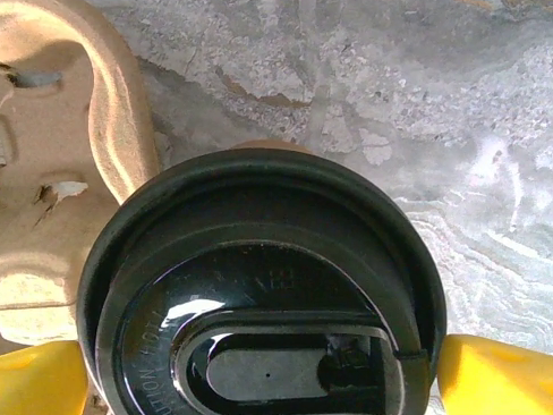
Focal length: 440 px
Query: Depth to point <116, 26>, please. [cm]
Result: 16.9
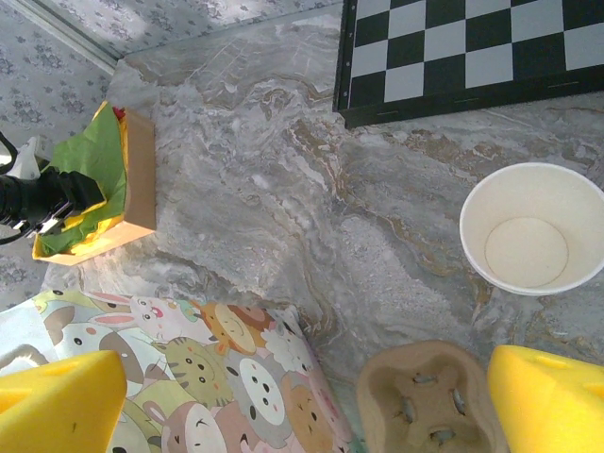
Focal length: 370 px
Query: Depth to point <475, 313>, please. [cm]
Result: 33.3
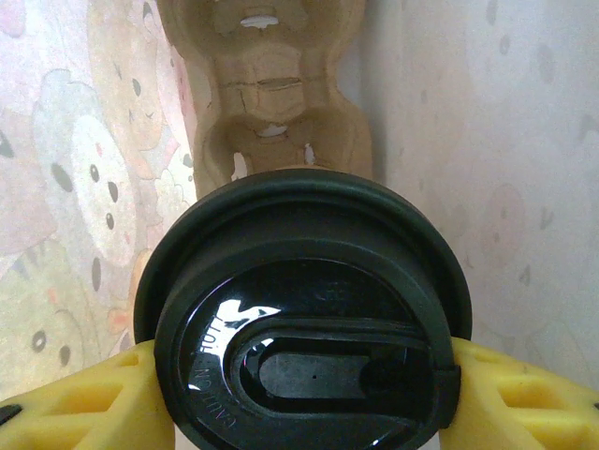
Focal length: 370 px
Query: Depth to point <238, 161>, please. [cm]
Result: 21.3
